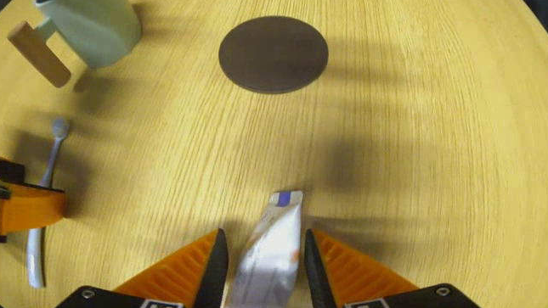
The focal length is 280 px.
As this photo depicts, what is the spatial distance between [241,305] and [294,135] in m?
0.122

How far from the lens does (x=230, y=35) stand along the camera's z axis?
0.672 feet

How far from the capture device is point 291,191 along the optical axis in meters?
0.159

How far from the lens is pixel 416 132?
0.178m

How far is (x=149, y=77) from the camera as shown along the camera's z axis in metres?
0.195

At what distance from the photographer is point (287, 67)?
0.195 meters

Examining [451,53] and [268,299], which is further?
[451,53]

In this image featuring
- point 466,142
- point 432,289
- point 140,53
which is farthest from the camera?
point 140,53

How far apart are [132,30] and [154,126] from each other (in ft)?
0.355

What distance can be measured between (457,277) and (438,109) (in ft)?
0.486

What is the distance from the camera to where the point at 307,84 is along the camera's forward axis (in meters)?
0.190

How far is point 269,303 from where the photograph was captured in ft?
0.399

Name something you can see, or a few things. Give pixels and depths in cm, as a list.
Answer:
- toothpaste tube (260, 282): 12.6 cm

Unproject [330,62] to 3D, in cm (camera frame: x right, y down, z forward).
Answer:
(4.6, -8.0, 19.9)

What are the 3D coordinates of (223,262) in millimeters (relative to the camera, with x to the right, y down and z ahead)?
(-25, 65, 129)

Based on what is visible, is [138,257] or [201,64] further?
[201,64]

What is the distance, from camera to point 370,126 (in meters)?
0.180

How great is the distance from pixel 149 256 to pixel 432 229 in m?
0.184
